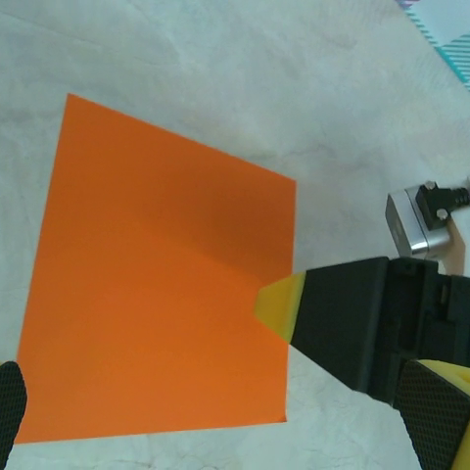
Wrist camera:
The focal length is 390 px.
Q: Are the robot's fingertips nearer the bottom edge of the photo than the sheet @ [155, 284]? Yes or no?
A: Yes
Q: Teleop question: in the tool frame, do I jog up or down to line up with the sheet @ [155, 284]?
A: Down
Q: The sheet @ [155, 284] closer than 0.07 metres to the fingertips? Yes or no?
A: No
